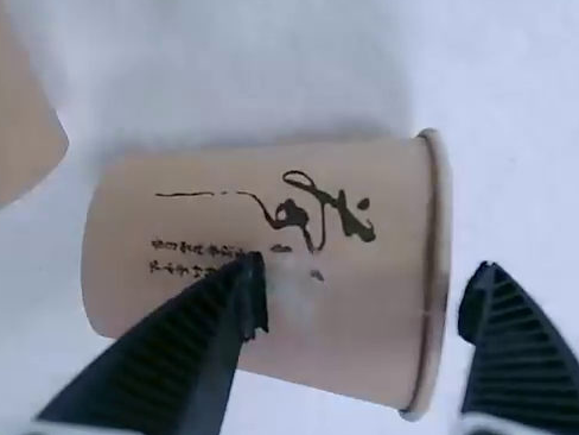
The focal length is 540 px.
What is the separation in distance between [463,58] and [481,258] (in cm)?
7.2

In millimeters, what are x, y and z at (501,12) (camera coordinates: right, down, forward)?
(60, -59, 155)

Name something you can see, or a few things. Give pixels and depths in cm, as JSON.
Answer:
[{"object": "tan paper cup", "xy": [336, 234], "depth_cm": 13.2}]

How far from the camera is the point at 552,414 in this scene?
0.084m

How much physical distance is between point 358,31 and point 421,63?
22 millimetres

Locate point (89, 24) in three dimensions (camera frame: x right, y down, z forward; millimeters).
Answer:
(-56, -54, 148)

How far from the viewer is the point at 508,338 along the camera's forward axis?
10.1cm

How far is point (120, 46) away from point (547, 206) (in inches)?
5.79

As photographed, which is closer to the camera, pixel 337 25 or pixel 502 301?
pixel 502 301

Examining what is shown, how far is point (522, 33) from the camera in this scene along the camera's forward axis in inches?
6.22

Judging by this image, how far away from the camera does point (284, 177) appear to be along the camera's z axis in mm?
140

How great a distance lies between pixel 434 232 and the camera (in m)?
0.127

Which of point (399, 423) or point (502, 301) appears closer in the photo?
point (502, 301)

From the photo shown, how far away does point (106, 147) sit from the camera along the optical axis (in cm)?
16.5

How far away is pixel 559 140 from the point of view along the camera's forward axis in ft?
0.574

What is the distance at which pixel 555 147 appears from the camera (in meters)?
0.176

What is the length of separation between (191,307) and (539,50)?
0.126m

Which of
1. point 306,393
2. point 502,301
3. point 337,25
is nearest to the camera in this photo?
point 502,301
